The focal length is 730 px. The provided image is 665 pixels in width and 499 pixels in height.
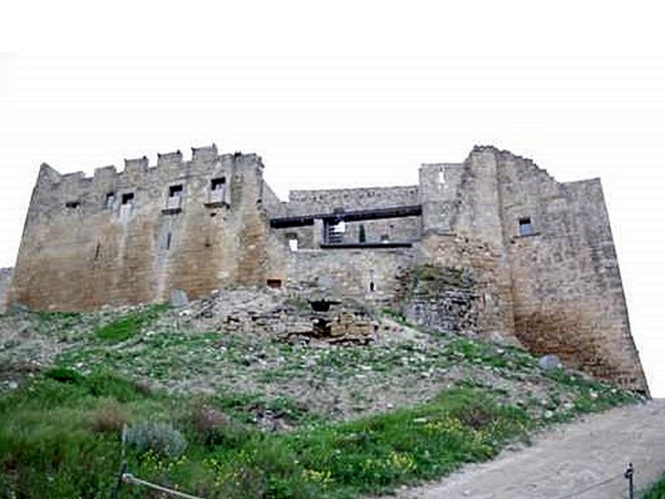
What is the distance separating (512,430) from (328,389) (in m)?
3.39

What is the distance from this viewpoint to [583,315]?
891 inches

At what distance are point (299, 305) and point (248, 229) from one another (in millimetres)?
8093

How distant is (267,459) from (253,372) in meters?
6.14

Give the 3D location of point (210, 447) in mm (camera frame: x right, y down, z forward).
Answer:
(-1469, 2392, 8859)

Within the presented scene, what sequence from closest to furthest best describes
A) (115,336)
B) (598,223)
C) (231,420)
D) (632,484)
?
(632,484) < (231,420) < (115,336) < (598,223)

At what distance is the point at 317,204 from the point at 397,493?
2030cm

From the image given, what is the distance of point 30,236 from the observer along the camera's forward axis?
29672 millimetres

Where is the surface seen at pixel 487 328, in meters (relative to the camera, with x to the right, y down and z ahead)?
(4.85, 2.46, 22.98)

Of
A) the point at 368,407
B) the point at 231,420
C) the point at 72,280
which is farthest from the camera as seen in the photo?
the point at 72,280

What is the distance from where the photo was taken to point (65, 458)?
7258mm

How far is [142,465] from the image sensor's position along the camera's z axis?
24.7 feet

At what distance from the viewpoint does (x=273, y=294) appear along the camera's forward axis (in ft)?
64.6

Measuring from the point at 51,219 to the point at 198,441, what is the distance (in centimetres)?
2316

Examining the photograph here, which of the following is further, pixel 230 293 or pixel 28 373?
pixel 230 293

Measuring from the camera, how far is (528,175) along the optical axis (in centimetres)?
2489

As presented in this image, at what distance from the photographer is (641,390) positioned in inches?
811

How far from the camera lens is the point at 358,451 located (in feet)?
31.1

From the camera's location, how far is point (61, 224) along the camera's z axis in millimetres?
29266

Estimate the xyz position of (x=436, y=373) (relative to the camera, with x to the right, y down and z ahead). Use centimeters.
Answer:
(207, 247, 1459)

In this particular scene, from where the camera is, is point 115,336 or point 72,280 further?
point 72,280

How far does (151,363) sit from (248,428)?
5.03 m

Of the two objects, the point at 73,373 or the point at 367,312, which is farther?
the point at 367,312
